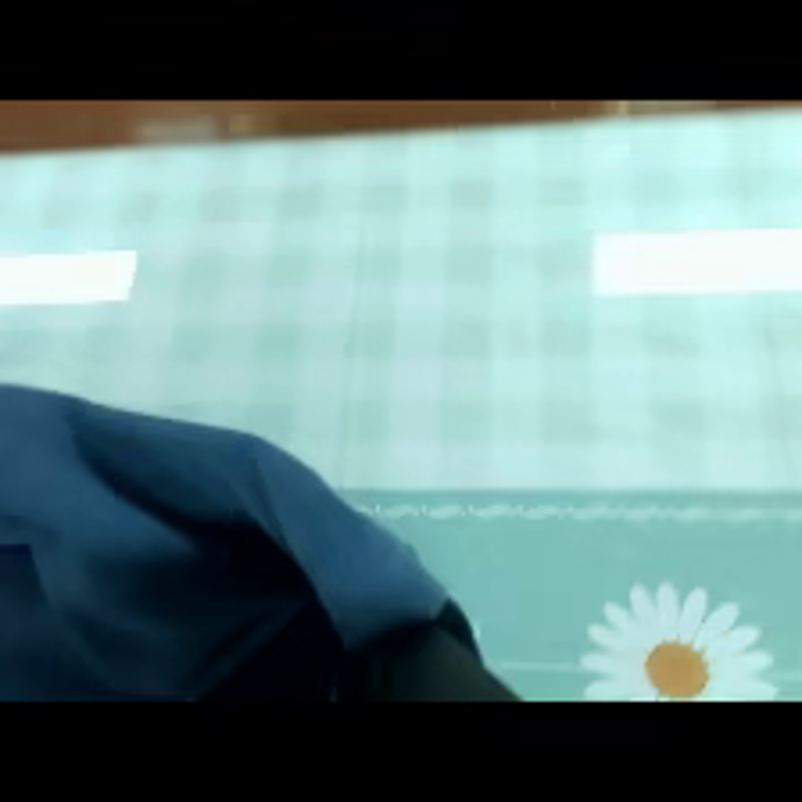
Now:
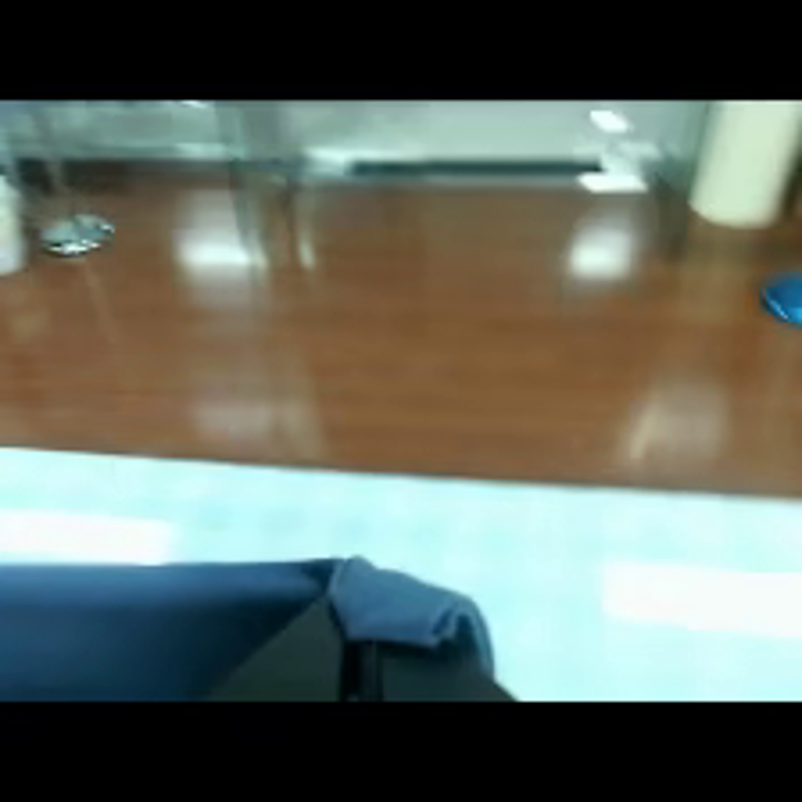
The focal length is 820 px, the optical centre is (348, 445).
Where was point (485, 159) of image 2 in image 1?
out of view
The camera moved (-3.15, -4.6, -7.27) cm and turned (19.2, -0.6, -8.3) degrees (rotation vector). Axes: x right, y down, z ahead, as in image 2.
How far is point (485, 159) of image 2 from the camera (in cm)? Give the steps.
Match in image 1: out of view, so can't triangulate
Estimated depth ≈ 132.7 cm
